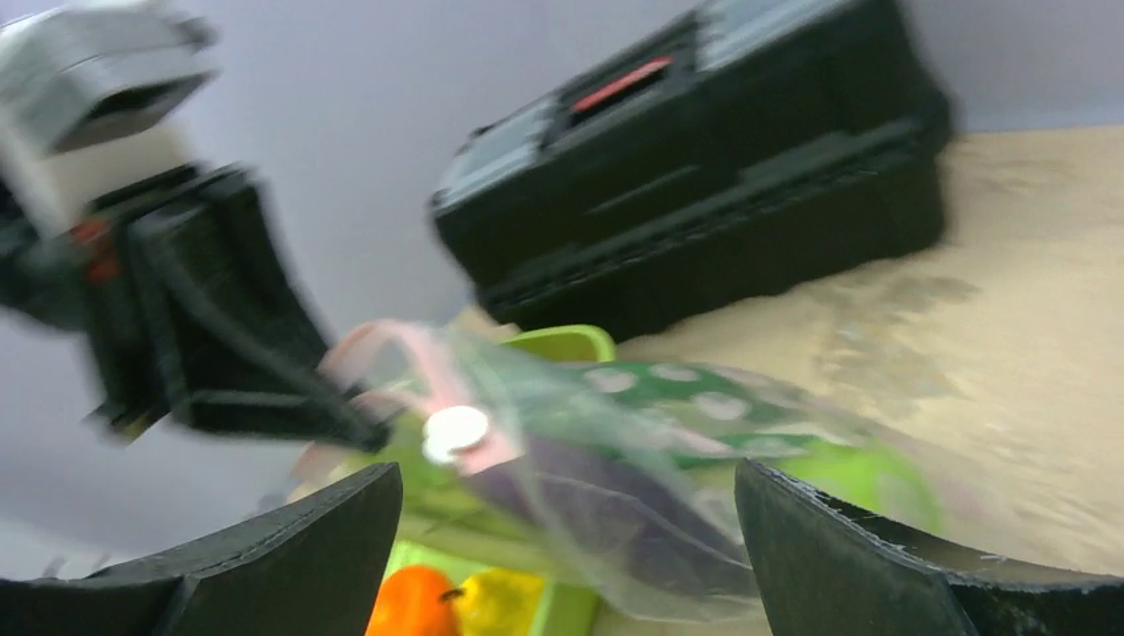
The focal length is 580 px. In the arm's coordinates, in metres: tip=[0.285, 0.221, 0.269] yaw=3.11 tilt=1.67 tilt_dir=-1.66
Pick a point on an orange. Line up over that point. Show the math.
Orange: pixel (423, 599)
Spot straight below the gripper: below the picture
Offset right in the picture ≈ -0.246 m
Offset up in the picture ≈ 0.128 m
Picture right, in the arm's axes = (cos(yaw), sin(yaw)) = (cos(3.11), sin(3.11)) = (-1.000, 0.032)
Picture up, in the arm's axes = (-sin(yaw), cos(yaw)) = (-0.032, -1.000)
Move = offset right × picture right + offset up × picture up = -0.246 × (-1.000, 0.032) + 0.128 × (-0.032, -1.000) = (0.242, -0.136) m
Target = tip + move = (0.285, 0.221) + (0.242, -0.136) = (0.527, 0.085) m
Length of the move = √(0.242² + (-0.136)²) = 0.278 m
Lined up before the move (within 0.02 m)? 0.278 ≥ 0.02, so no
